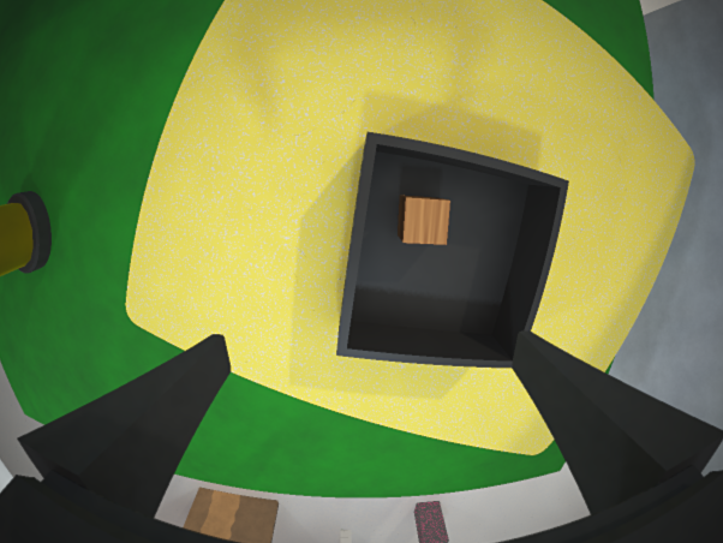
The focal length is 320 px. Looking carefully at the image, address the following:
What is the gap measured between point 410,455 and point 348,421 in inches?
3.40

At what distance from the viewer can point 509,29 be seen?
18.6 cm

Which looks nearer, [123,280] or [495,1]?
[495,1]

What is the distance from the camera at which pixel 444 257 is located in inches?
9.28

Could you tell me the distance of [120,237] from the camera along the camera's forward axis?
0.229 metres

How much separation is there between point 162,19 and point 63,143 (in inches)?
6.09

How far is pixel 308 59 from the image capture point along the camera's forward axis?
0.638ft

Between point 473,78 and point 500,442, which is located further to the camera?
point 500,442

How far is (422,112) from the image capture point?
208 millimetres

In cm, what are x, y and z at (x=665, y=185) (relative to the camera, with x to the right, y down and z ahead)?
(32.3, -9.2, 22.0)

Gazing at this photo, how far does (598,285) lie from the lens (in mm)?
249

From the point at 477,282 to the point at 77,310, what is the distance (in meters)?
0.402

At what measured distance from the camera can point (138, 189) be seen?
0.716ft

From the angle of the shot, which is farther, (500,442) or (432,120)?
(500,442)

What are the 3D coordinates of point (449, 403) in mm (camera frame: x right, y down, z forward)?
(84, 126, 280)

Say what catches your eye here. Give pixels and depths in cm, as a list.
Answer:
- tray (458, 279): 24.1 cm
- block (423, 220): 19.8 cm

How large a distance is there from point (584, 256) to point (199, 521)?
5.868 ft

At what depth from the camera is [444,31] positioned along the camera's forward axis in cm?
18.8
